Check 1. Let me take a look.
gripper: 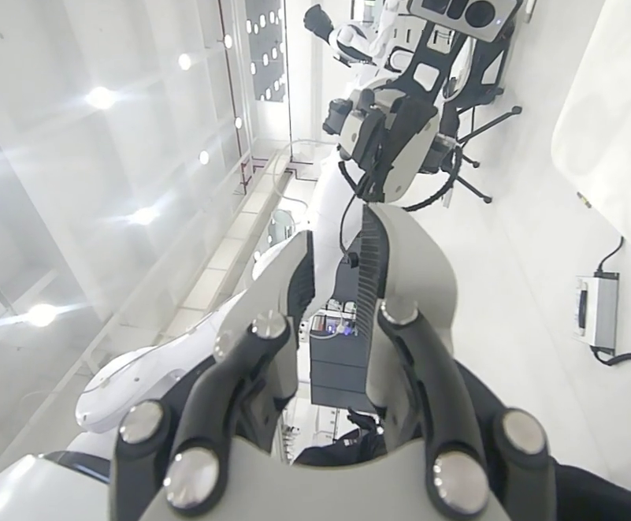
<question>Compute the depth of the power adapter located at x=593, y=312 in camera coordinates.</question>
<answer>1.24 meters.</answer>
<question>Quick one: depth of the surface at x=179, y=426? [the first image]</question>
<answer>0.07 meters.</answer>
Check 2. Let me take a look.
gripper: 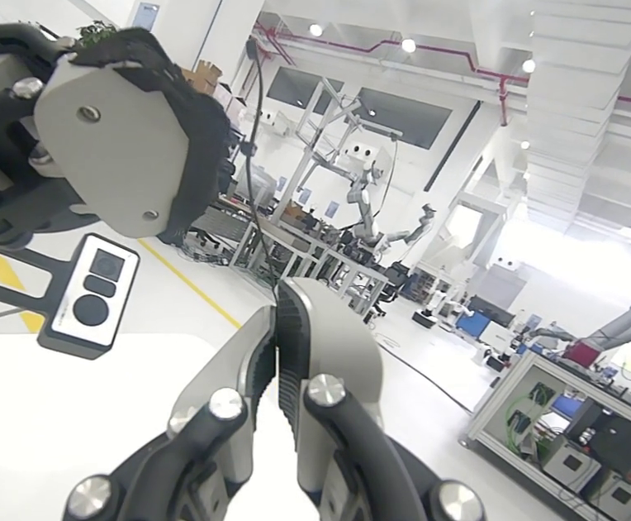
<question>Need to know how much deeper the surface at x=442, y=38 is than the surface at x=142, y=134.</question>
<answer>5.59 meters.</answer>
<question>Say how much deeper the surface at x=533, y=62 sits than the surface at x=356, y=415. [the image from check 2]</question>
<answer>4.57 meters.</answer>
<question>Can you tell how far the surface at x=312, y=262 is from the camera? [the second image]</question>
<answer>4.45 meters.</answer>
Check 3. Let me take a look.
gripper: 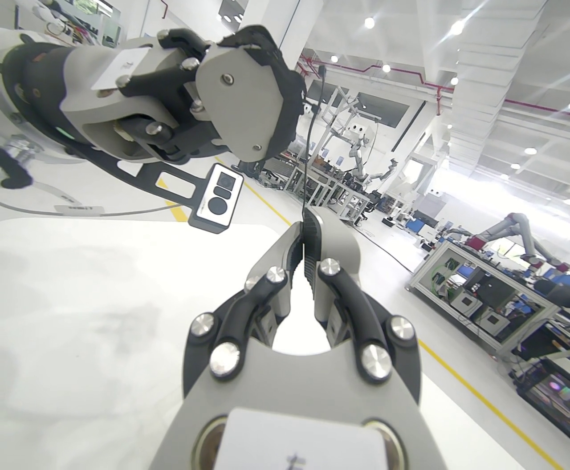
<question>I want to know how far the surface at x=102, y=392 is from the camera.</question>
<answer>0.20 meters.</answer>
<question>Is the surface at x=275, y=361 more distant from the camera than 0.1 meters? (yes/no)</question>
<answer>No.</answer>
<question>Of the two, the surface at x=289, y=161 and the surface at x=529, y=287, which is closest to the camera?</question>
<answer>The surface at x=529, y=287.</answer>
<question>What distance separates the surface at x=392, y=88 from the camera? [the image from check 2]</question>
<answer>7.00 meters.</answer>
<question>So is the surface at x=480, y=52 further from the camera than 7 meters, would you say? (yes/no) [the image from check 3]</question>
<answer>No.</answer>
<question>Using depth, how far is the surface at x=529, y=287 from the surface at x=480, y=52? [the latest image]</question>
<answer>3.69 meters.</answer>
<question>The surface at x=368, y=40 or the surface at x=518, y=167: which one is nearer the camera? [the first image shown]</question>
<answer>The surface at x=518, y=167.</answer>
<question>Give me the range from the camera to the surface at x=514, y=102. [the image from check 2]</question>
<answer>5.78 meters.</answer>
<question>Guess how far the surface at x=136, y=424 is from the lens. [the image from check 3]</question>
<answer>0.20 meters.</answer>
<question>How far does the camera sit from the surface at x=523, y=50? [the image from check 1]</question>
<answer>2.15 meters.</answer>
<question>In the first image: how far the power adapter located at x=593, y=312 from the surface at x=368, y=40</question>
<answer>2.47 meters.</answer>
